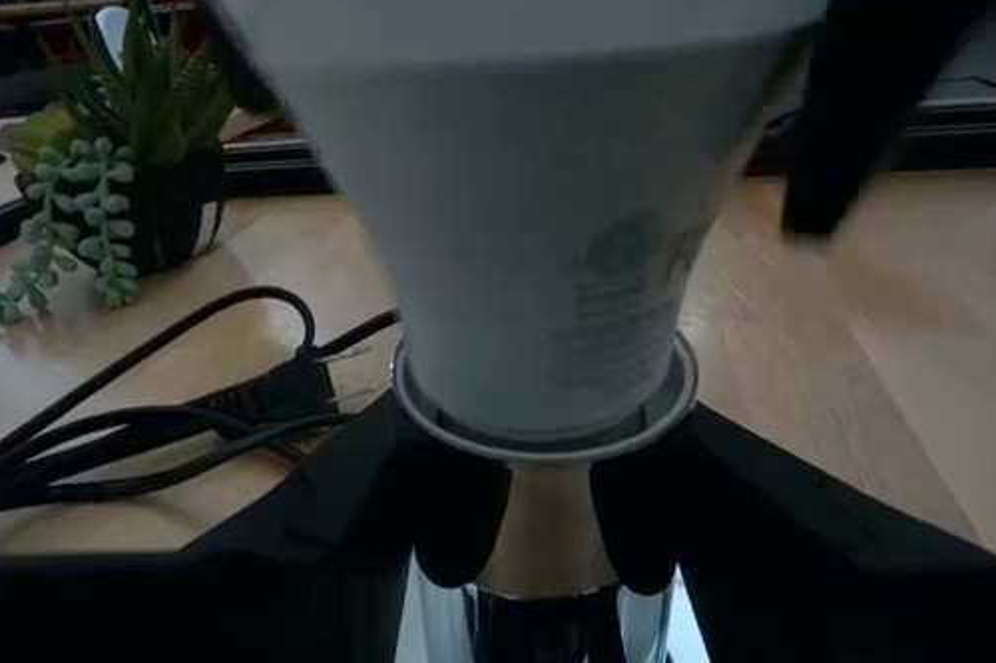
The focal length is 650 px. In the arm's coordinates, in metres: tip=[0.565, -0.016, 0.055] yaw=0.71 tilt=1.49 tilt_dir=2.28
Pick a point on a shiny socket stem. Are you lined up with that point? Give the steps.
Shiny socket stem: at (540, 582)
Where the gripper would land if it went straight down: (552, 641)
Error right in the image: about -0.003 m
Error up in the image: about -0.029 m, ignoring height (the point only appears above the landing spot because of the viewpoint)
Image right, in the arm's axes = (cos(yaw), sin(yaw)) = (cos(0.71), sin(0.71)) = (0.758, 0.652)
Image up, in the arm's axes = (-sin(yaw), cos(yaw)) = (-0.652, 0.758)
Move = error right * image right + error up * image up = -0.003 * (0.758, 0.652) + (-0.029) * (-0.652, 0.758) = (0.017, -0.024) m
Target = tip + move = (0.565, -0.016) + (0.017, -0.024) = (0.582, -0.040) m
Length of the move = sqrt(0.017^2 + (-0.024)^2) = 0.029 m
Lined up (within 0.02 m)? 0.029 >= 0.02, so no
